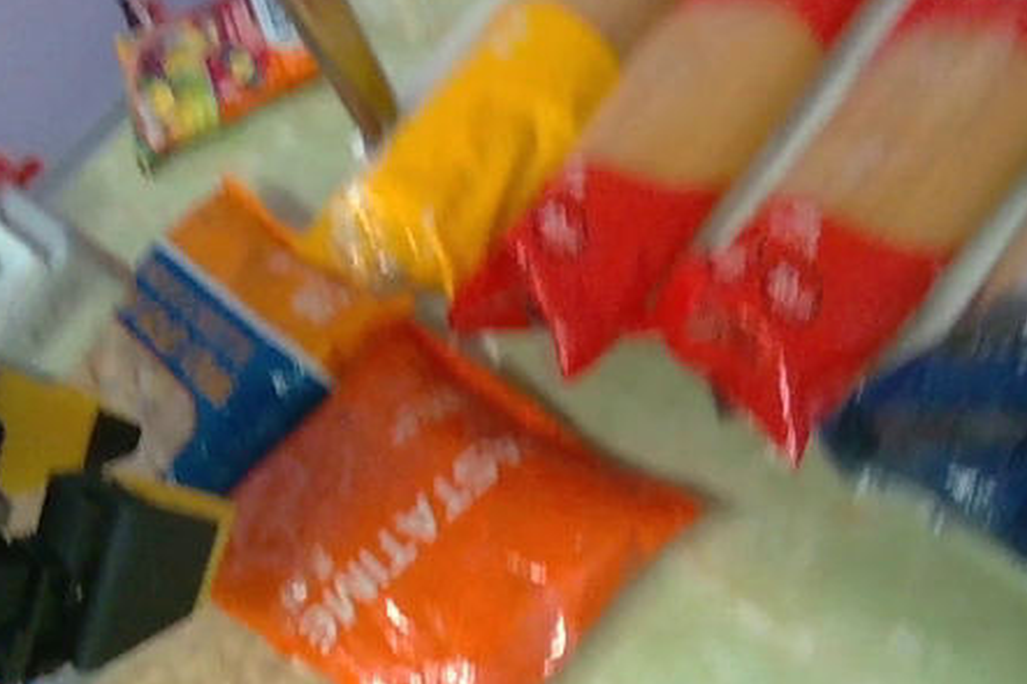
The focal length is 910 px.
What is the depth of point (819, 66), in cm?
38.2
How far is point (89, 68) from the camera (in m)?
0.684
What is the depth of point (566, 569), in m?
0.340
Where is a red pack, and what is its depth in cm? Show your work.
Pixel: (1002, 42)
Edge pixels: (856, 78), (1003, 199)
Size in pixels = √((1003 - 856)² + (199 - 78)²) = 190 px
True size ≈ 7.4 cm
Distance = focal length × true size / size in pixels = 910 × 7.4 / 190 = 35.4 cm
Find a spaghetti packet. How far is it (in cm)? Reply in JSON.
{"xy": [1002, 418], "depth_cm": 26.4}
